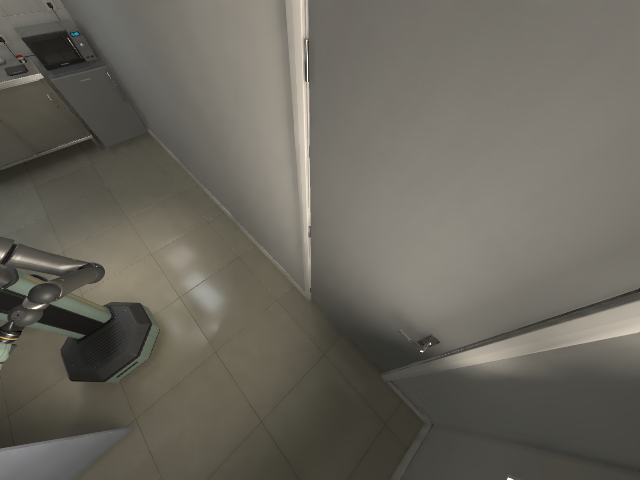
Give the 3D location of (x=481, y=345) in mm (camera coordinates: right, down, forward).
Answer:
(497, 325, 723)

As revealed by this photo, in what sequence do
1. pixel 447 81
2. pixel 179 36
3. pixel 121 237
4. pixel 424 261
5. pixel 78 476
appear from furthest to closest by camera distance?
pixel 121 237
pixel 78 476
pixel 179 36
pixel 424 261
pixel 447 81

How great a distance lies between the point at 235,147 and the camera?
4.236 feet

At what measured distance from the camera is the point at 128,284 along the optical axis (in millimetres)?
2120

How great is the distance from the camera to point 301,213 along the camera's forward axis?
112.0 centimetres

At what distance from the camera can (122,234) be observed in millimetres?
2415

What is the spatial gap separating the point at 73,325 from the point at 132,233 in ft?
3.80

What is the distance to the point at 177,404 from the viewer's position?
1.65 meters

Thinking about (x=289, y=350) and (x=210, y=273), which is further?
(x=210, y=273)

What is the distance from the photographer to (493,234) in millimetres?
500

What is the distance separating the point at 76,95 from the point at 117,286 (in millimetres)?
2300

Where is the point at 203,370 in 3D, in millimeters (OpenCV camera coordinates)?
(-875, 980, 1764)

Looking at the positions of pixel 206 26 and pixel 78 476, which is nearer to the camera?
pixel 206 26

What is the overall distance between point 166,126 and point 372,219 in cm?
251.2

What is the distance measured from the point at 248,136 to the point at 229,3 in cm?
46.6

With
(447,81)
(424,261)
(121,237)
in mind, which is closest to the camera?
(447,81)

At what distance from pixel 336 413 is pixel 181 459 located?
3.352 ft

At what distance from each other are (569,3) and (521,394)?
0.94 meters

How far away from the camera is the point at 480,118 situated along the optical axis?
398 mm

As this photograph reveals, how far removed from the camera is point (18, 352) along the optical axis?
70.72 inches

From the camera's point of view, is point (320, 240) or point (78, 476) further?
point (78, 476)

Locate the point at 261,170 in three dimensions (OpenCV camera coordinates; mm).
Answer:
(-302, -358, 1210)

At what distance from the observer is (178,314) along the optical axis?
198.7 cm
